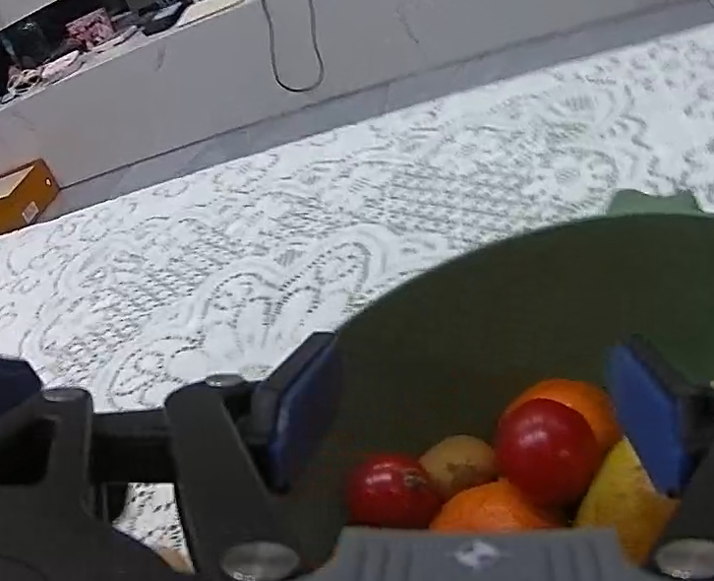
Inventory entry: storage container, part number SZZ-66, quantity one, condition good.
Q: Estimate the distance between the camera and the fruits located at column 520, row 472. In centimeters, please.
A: ~20.5 cm
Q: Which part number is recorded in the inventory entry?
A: SZZ-66
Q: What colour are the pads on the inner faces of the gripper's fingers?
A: The pads are blue.
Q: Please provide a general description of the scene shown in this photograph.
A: A gripper with dark arms and blue pads is positioned over a green bowl holding several red, orange, yellow and brownish fruits. The bowl stands on a surface covered with a white, lace-patterned cloth. In the background there are a pale, low unit with assorted items on it, a hanging cable and an orange-brown box.
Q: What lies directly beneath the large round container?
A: A patterned lace cloth.
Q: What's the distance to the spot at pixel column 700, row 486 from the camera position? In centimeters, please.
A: ~7.0 cm
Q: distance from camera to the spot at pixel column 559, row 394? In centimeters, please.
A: ~23.1 cm
